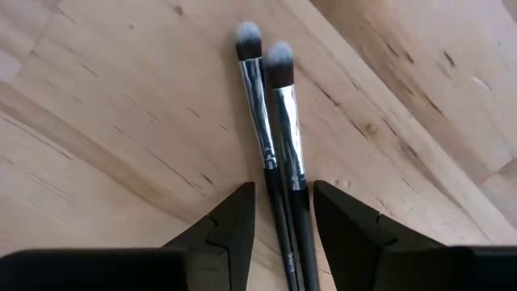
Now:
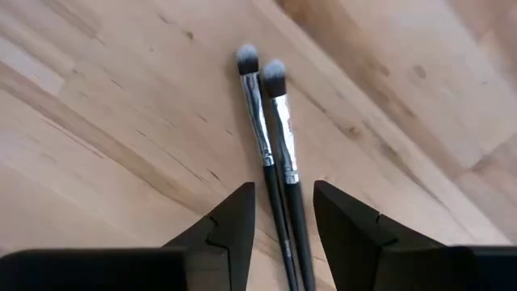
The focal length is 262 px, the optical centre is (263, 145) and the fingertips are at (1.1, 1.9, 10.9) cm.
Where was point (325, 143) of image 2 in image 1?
[338, 142]
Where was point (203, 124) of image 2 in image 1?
[195, 119]
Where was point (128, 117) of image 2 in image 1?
[102, 110]
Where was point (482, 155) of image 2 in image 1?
[511, 157]
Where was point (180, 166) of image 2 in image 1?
[167, 170]
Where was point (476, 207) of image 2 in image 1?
[500, 213]
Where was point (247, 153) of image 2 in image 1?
[246, 152]
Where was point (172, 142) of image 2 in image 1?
[157, 141]
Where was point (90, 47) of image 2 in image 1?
[54, 23]
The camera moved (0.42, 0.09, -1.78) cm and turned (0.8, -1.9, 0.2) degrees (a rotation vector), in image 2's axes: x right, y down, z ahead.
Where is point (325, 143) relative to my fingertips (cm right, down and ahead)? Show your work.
Same point in image 1: (338, 142)
Lens distortion: small
Without the rotation = (338, 142) rotated by (-0.8, 1.9, -0.2) degrees = (347, 145)
Parallax in x = 347 - 325 = 22 px
Pixels from centre = 347 - 263 = 84 px
Depth = (focal length * move right - pixels from centre * move ahead) / parallax = (262 * 0.42 - 84 * (-1.78)) / 22 = (110.04 - (-149.52)) / 22 = 259.56 / 22 = 11.8 cm
Right of the camera = (x - centre x) * depth / focal length = (325 - 263) * 11.8 / 262 = 2.8 cm
Down from the camera = (y - centre y) * depth / focal length = (143 - 145) * 11.8 / 262 = -0.1 cm
Offset = (right, down, depth) - fingertips = (2.8, -0.1, 11.8) - (1.1, 1.9, 10.9) = (1.7, -2.0, 0.9) cm
If I closed now, would that point be between the fingertips? no
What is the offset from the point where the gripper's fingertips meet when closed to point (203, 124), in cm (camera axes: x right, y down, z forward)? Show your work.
Same point in image 1: (195, 119)
Lens distortion: small
Without the rotation = (195, 119) rotated by (-0.8, 1.9, -0.2) degrees = (204, 123)
Parallax in x = 204 - 203 = 1 px, too small to triangulate
Estimated depth: about 11.4 cm
Right of the camera = (x - centre x) * depth / focal length = (203 - 263) * 11.4 / 262 = -2.6 cm
Down from the camera = (y - centre y) * depth / focal length = (124 - 145) * 11.4 / 262 = -0.9 cm
Offset = (right, down, depth) - fingertips = (-2.6, -0.9, 11.4) - (1.1, 1.9, 10.9) = (-3.7, -2.8, 0.5) cm
If I closed now, would that point be between the fingertips? no
